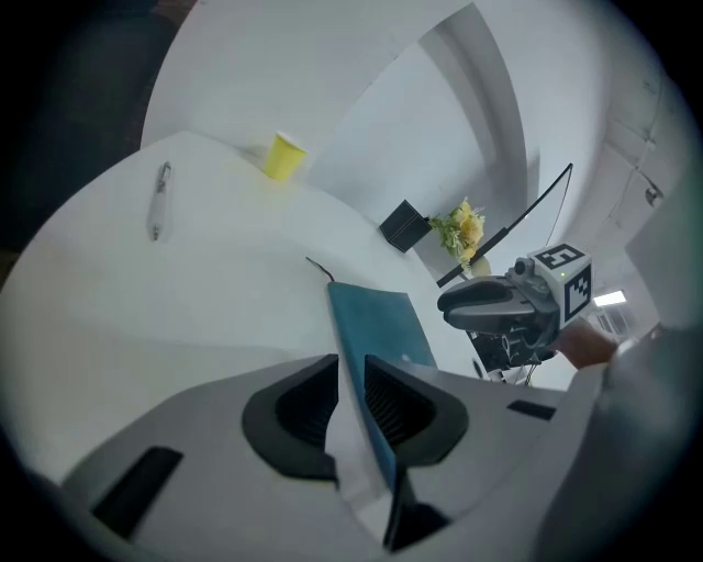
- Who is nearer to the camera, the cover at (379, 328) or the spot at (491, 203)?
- The cover at (379, 328).
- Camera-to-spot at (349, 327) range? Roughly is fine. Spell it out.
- One hundred sixty millimetres.
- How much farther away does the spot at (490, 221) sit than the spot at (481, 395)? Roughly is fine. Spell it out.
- Nine hundred fifty-six millimetres.
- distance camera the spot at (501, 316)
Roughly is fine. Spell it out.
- One hundred forty-one millimetres.
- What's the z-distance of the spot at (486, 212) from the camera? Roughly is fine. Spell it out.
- Nine hundred eleven millimetres.
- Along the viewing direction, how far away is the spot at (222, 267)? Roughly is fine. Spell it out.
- One hundred twenty millimetres.
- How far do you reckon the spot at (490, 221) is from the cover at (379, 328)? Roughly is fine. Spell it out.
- One thousand three hundred ninety-two millimetres.
